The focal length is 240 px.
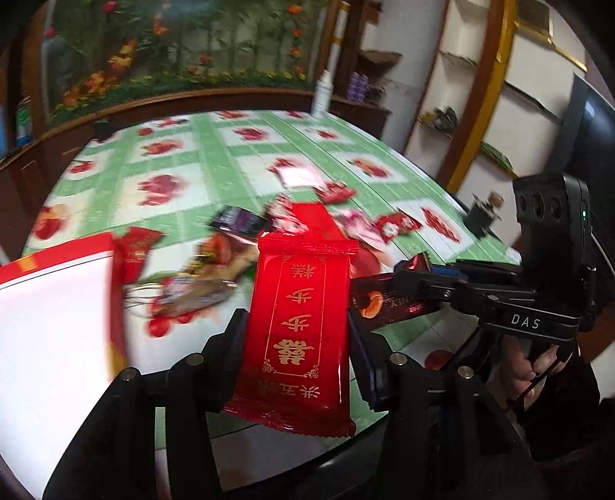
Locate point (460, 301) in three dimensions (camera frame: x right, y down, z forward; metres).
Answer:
(0.104, 0.031, 0.122)

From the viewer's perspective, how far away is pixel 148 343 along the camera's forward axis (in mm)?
155

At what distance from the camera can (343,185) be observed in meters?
0.350

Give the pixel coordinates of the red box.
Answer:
(57, 308)

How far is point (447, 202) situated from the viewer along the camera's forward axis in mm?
436

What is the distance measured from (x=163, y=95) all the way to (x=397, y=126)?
5.263 ft

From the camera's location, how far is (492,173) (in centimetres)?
95.2

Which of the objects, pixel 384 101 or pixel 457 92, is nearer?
pixel 457 92

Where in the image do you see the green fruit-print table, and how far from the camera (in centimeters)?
(215, 184), 32.4 centimeters

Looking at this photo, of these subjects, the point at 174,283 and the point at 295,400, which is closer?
the point at 295,400

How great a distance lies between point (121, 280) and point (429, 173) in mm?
1621

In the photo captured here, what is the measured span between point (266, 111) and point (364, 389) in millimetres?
796

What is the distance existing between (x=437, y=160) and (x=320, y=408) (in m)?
1.591

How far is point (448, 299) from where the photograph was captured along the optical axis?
129mm

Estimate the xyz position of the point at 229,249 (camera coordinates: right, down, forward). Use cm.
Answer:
(-5.5, -0.2, 19.4)

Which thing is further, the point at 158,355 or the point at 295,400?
the point at 158,355

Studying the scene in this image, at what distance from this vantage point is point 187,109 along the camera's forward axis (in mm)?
1020

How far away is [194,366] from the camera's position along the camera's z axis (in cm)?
7.2

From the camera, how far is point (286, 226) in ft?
0.816
